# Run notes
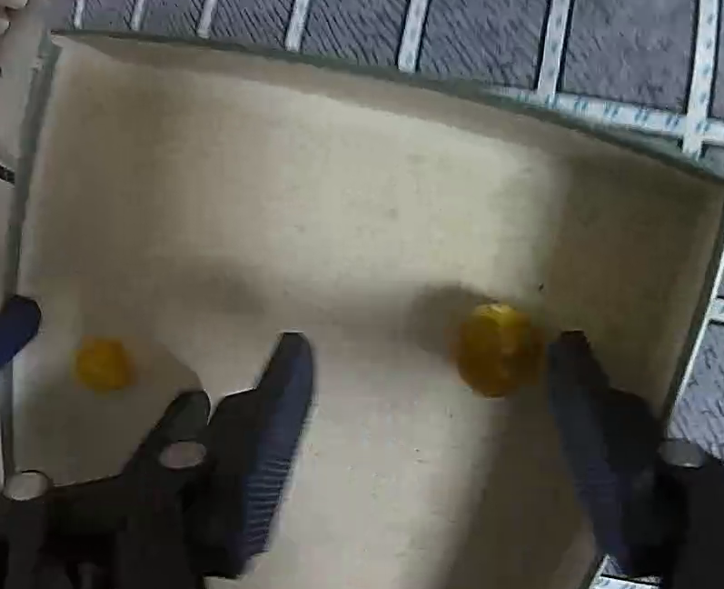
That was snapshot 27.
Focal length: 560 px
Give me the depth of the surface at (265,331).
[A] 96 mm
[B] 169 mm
B

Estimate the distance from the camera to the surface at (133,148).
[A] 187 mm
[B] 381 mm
A

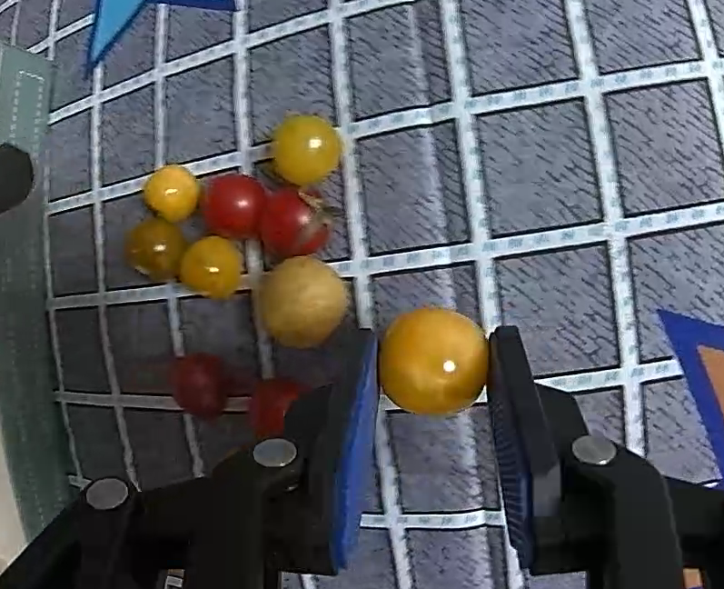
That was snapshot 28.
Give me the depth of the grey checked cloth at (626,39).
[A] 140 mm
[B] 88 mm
A

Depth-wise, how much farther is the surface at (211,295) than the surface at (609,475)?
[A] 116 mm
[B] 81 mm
A

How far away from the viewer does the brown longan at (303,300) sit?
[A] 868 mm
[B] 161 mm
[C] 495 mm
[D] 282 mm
B

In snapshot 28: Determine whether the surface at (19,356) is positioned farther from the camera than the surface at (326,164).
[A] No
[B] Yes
B

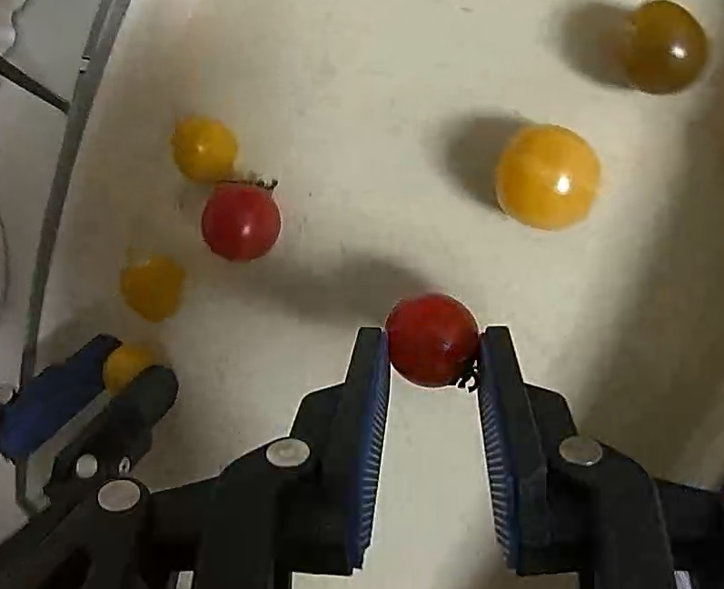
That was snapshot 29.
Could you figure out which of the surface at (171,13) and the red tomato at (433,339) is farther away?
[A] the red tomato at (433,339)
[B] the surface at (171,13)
B

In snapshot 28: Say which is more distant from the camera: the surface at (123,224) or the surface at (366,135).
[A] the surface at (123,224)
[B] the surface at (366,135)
A

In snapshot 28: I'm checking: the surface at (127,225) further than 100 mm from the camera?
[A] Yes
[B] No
A

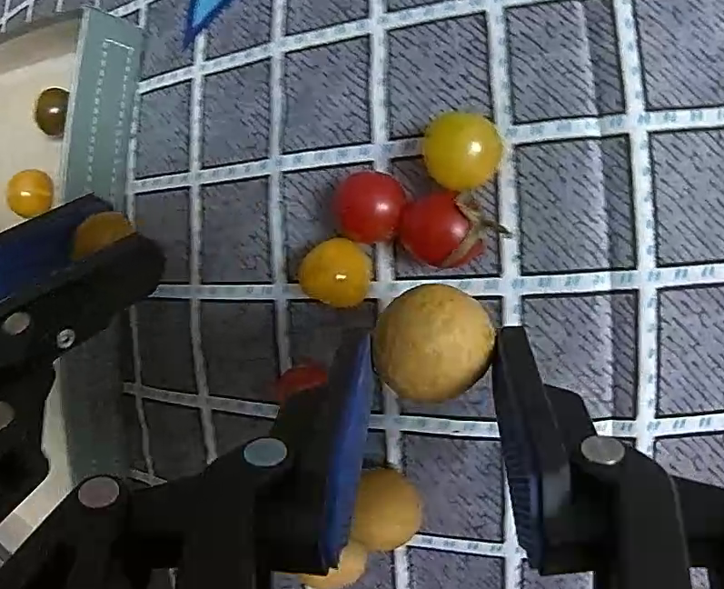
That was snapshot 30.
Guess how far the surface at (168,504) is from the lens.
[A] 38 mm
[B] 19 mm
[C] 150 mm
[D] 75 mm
D

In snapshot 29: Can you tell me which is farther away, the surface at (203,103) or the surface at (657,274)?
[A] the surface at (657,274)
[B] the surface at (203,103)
B

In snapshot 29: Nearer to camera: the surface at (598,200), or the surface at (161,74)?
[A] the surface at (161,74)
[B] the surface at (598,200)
B

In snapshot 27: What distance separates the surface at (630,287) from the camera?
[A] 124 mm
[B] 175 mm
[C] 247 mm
A

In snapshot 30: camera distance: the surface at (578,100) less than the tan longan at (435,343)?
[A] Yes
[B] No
B

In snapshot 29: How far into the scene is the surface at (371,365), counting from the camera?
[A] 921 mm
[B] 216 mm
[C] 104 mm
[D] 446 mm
C

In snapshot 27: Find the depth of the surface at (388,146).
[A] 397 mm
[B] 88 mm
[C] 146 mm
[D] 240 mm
C

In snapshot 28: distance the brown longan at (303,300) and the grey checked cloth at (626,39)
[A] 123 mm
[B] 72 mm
A

